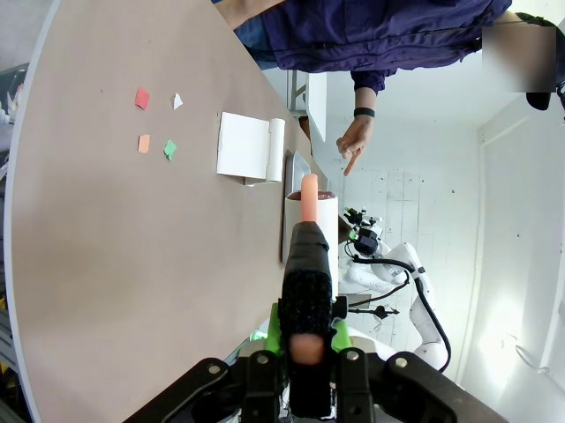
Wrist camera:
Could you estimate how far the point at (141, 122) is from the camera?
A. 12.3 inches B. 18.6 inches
A.
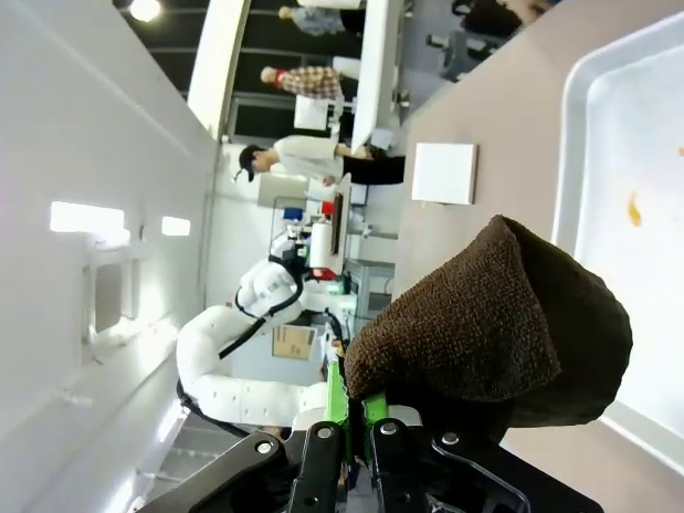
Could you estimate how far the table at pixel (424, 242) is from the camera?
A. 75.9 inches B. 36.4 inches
B.
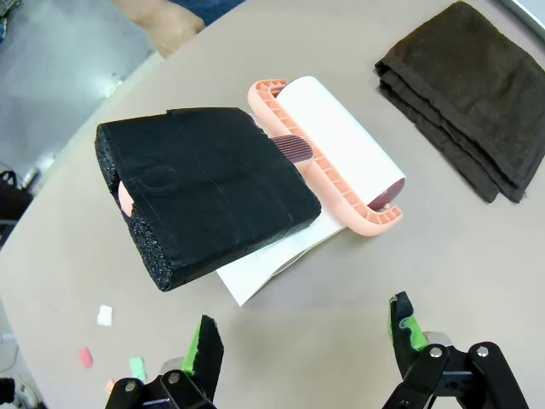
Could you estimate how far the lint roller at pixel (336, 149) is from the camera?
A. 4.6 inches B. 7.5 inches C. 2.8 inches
B.
